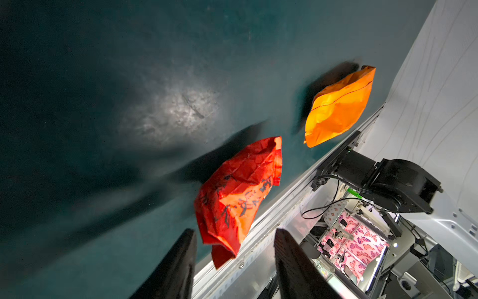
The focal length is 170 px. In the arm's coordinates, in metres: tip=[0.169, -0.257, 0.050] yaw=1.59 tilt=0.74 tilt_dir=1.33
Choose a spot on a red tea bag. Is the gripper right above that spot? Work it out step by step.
Red tea bag: at (238, 196)
Where the gripper would land: (232, 234)
Gap right in the image ≈ 0.012 m
Gap up in the image ≈ 0.015 m
Image right, in the arm's axes = (cos(yaw), sin(yaw)) = (cos(1.59), sin(1.59)) = (-0.019, 1.000)
Image up, in the arm's axes = (-sin(yaw), cos(yaw)) = (-1.000, -0.019)
Move = gap right · image right + gap up · image up = 0.012 · (-0.019, 1.000) + 0.015 · (-1.000, -0.019) = (-0.015, 0.012) m
New position = tip + move = (0.169, -0.257) + (-0.015, 0.012) = (0.154, -0.245) m
Distance to move = √((-0.015)² + 0.012²) = 0.019 m
Lined up (within 0.02 m)? 0.019 < 0.02, so yes
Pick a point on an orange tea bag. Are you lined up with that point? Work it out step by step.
Orange tea bag: at (339, 106)
Where the gripper would land: (232, 234)
Gap right in the image ≈ 0.164 m
Gap up in the image ≈ 0.020 m
Image right, in the arm's axes = (cos(yaw), sin(yaw)) = (cos(1.59), sin(1.59)) = (-0.019, 1.000)
Image up, in the arm's axes = (-sin(yaw), cos(yaw)) = (-1.000, -0.019)
Move = gap right · image right + gap up · image up = 0.164 · (-0.019, 1.000) + 0.020 · (-1.000, -0.019) = (-0.023, 0.164) m
New position = tip + move = (0.169, -0.257) + (-0.023, 0.164) = (0.146, -0.093) m
Distance to move = √((-0.023)² + 0.164²) = 0.166 m
Lined up (within 0.02 m)? 0.166 ≥ 0.02, so no
